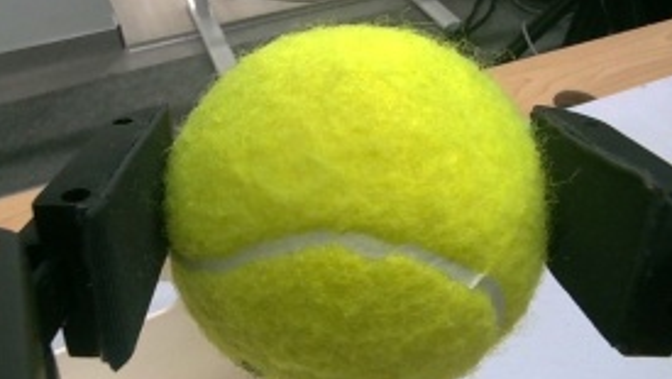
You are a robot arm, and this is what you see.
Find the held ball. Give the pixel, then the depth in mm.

(355, 213), 81 millimetres

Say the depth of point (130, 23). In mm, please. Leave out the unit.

1796

